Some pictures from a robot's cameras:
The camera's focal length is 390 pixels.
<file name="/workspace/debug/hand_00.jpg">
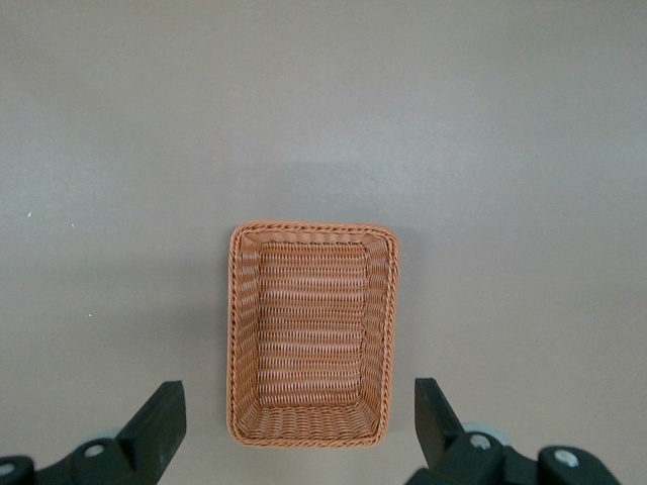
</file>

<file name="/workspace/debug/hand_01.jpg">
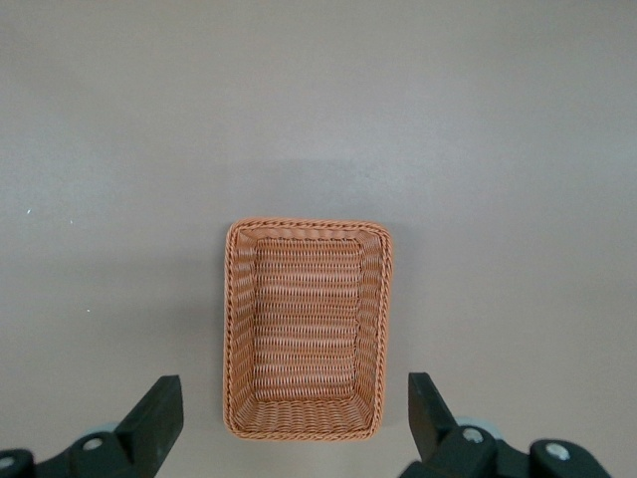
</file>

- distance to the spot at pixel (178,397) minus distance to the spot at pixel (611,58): -46 cm
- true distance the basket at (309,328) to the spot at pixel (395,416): 21 cm
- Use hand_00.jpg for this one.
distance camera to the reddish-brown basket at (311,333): 63 cm
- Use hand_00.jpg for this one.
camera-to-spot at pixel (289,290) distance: 62 cm
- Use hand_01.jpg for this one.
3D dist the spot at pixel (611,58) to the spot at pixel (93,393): 99 cm
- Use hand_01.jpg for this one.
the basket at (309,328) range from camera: 63 cm
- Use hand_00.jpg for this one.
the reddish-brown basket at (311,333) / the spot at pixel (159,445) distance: 51 cm
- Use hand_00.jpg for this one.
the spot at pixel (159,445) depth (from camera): 13 cm
